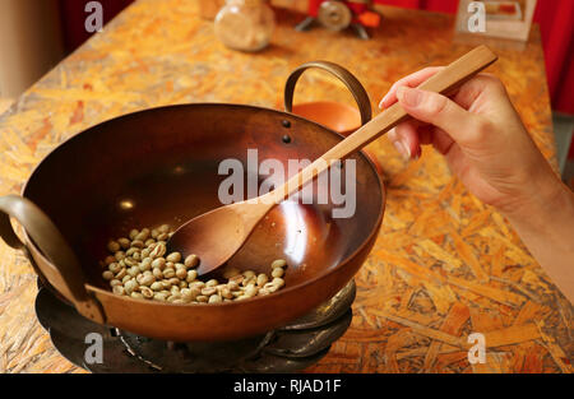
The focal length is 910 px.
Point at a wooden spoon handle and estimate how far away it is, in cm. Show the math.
Pixel: (389, 117)
Opposite edges: (272, 196), (491, 51)
Size in pixels = √((491 - 272)² + (196 - 51)²) = 263 px
Physical size ≈ 18.8 cm
Depth = focal length × physical size / size in pixels = 910 × 18.8 / 263 = 65.0 cm
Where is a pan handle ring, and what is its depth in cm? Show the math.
Pixel: (337, 74)
Opposite edges: (288, 77), (367, 96)
Size in pixels = √((367 - 288)² + (96 - 77)²) = 81 px
Physical size ≈ 6.0 cm
Depth = focal length × physical size / size in pixels = 910 × 6.0 / 81 = 67.4 cm
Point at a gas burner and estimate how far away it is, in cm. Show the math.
Pixel: (199, 355)
Opposite edges: (54, 342), (342, 334)
Size in pixels = √((342 - 54)² + (342 - 334)²) = 288 px
Physical size ≈ 20.1 cm
Depth = focal length × physical size / size in pixels = 910 × 20.1 / 288 = 63.5 cm
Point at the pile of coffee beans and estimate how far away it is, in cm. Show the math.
Pixel: (177, 273)
Opposite edges: (103, 260), (283, 286)
Size in pixels = √((283 - 103)² + (286 - 260)²) = 182 px
Physical size ≈ 13.4 cm
Depth = focal length × physical size / size in pixels = 910 × 13.4 / 182 = 67.0 cm
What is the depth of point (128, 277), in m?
0.67
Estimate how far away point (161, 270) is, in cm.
68.0
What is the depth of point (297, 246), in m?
0.71
